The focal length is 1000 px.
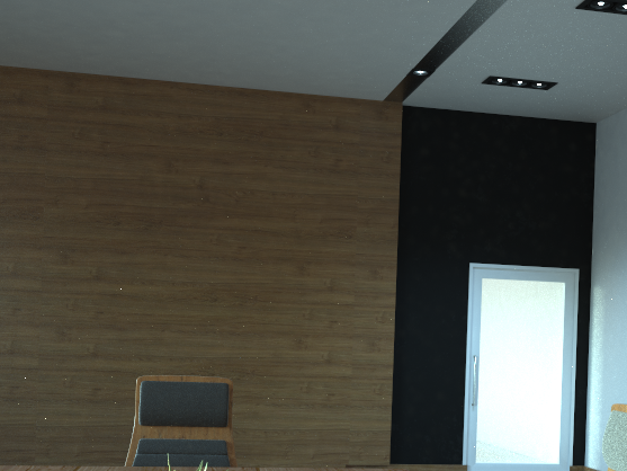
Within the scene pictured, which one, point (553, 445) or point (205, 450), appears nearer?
point (205, 450)

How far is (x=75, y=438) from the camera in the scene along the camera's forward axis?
9300mm

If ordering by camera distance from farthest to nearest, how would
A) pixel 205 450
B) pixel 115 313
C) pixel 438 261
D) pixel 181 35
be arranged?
pixel 438 261, pixel 115 313, pixel 181 35, pixel 205 450

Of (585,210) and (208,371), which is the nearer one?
(208,371)

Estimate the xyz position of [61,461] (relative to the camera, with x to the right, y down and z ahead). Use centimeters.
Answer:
(-233, 209, 926)

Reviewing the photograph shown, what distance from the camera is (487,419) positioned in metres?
10.0

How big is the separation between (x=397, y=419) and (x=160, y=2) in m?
4.63

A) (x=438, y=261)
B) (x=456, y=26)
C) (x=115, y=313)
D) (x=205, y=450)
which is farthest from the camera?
(x=438, y=261)

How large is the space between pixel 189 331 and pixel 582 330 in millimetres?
4059

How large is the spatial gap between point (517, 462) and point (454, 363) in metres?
1.24

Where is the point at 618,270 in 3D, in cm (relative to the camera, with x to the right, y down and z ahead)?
(302, 34, 971)

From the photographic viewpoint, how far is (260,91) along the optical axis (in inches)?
390

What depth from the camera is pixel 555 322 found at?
33.6 feet

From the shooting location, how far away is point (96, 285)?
31.1ft

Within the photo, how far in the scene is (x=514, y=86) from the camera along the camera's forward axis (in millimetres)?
9226

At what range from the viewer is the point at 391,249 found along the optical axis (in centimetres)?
994

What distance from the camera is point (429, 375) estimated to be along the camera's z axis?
9.97 m

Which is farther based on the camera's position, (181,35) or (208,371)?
(208,371)

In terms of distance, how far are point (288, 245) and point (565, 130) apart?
10.5 ft

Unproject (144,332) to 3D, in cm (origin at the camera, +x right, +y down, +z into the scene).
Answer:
(-159, 92, 950)

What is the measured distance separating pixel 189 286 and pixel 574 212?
4056mm

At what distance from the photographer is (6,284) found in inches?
369

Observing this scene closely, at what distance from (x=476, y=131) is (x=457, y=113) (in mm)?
269
